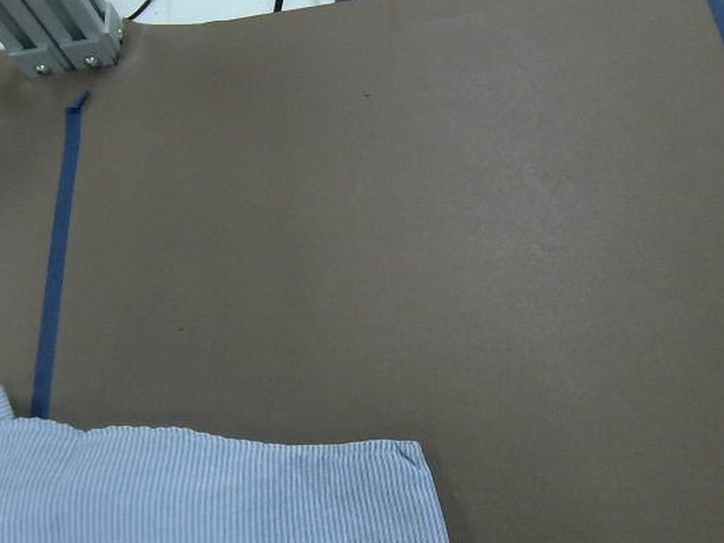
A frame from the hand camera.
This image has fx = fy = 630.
range to the spot at pixel (685, 154)	0.340 metres
distance from camera to the spot at pixel (602, 142)	0.350 metres
camera depth of the spot at pixel (189, 323)	0.336 metres
camera range to the spot at pixel (366, 144)	0.370 metres
camera depth of the spot at pixel (242, 252)	0.350 metres
